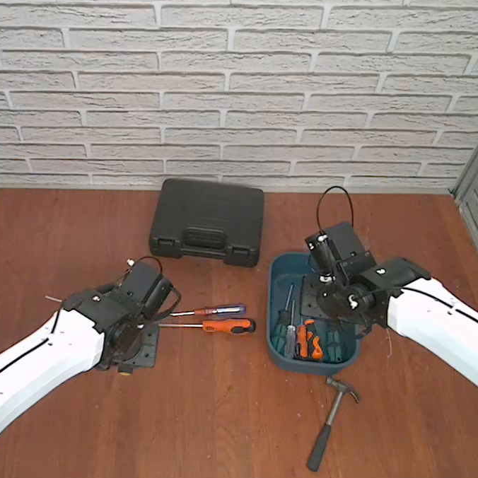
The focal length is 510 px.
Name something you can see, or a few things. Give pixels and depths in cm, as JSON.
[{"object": "claw hammer black handle", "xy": [316, 457], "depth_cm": 84.4}, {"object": "black plastic tool case", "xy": [181, 205], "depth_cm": 116.4}]
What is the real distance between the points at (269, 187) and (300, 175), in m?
0.08
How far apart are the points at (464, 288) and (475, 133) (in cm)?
35.6
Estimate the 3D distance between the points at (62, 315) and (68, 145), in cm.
67.5
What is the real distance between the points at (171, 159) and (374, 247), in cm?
50.2
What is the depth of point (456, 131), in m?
1.14
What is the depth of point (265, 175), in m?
1.25
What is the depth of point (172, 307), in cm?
73.6
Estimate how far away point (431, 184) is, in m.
1.26
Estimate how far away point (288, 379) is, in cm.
93.7
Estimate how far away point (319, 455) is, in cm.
84.5
